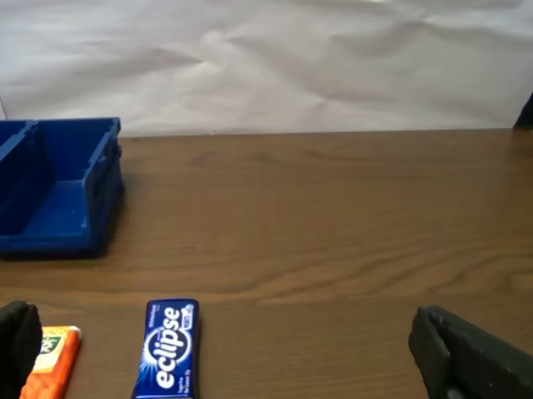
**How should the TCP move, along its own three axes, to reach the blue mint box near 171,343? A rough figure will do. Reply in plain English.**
Reaching the blue mint box near 171,343 means the fingers travel 41 millimetres to the left, 145 millimetres down and 108 millimetres forward.

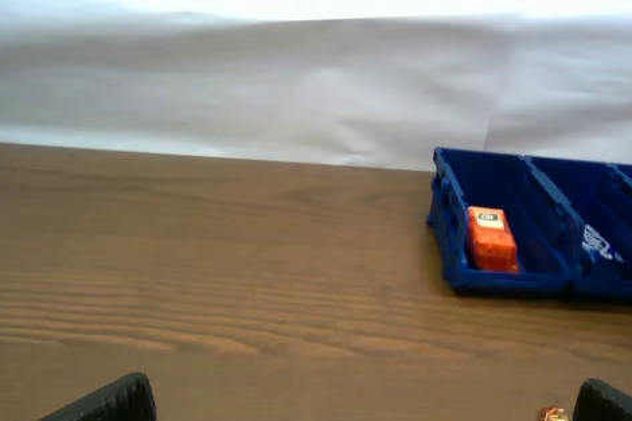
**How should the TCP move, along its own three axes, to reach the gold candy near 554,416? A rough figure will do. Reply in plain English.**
Reaching the gold candy near 554,416 means the fingers travel 123 millimetres to the right, 156 millimetres down and 143 millimetres forward.

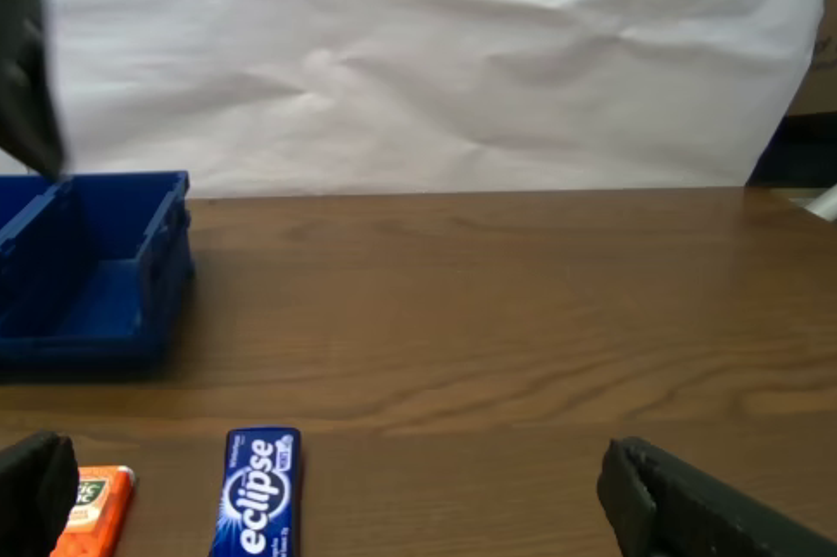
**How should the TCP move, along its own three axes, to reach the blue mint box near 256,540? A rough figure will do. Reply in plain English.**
Reaching the blue mint box near 256,540 means the fingers travel 40 millimetres to the left, 146 millimetres down and 83 millimetres forward.

